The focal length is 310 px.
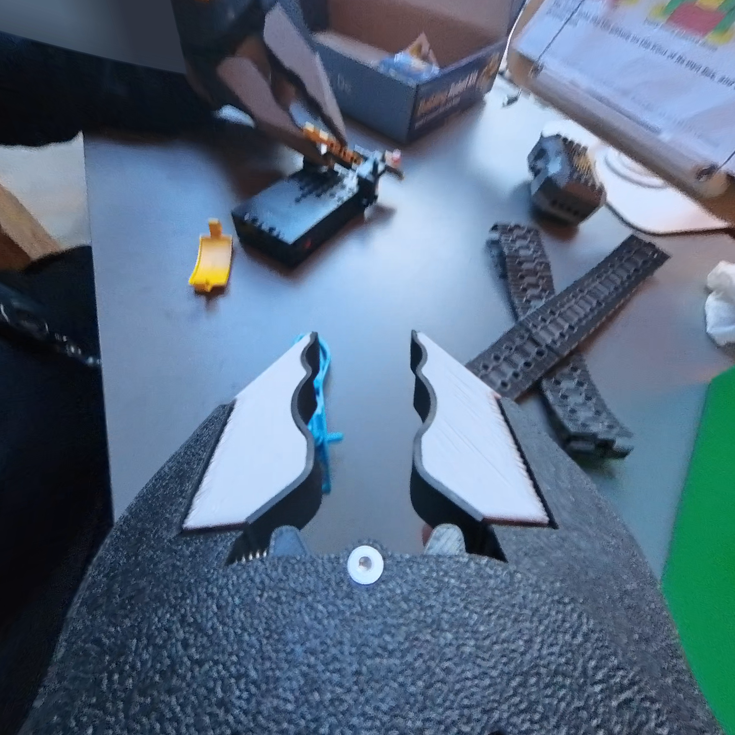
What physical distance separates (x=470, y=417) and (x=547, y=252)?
268 millimetres

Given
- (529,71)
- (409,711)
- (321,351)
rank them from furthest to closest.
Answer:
(529,71) > (321,351) > (409,711)

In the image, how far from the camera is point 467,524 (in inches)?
2.54

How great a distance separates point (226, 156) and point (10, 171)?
180.5 centimetres

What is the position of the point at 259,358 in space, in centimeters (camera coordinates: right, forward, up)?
(-6.9, 19.8, 0.6)

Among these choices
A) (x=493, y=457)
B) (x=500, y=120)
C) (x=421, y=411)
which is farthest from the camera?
(x=500, y=120)

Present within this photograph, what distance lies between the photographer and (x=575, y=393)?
0.199m

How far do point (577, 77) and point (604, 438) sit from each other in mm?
349

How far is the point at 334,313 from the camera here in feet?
0.730

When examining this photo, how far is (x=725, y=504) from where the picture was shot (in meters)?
0.151

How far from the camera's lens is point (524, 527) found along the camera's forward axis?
6.2cm

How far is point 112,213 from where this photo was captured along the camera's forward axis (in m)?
0.249

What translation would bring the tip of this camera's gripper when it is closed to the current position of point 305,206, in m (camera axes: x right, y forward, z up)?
(-0.048, 0.088, 0.112)

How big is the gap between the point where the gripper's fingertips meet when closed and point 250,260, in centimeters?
14.3

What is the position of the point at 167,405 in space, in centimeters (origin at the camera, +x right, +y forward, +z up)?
(-11.4, 17.5, -2.2)

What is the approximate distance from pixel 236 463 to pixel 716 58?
0.429 meters

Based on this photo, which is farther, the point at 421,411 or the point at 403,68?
the point at 403,68

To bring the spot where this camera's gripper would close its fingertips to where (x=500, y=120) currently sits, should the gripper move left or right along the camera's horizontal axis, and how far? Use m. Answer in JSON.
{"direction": "right", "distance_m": 0.181}

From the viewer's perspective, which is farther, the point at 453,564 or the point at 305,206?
the point at 305,206

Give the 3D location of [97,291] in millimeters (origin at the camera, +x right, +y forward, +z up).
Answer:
(-184, 209, 52)

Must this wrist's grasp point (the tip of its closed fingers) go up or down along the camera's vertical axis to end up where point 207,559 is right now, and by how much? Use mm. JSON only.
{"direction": "down", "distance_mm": 49}

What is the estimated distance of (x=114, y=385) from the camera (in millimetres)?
178

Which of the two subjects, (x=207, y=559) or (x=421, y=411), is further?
(x=421, y=411)

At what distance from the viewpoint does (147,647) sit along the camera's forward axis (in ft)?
0.139

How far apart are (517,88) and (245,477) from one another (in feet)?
2.211

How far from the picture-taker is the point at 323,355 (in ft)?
0.656

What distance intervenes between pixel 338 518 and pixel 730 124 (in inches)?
15.62
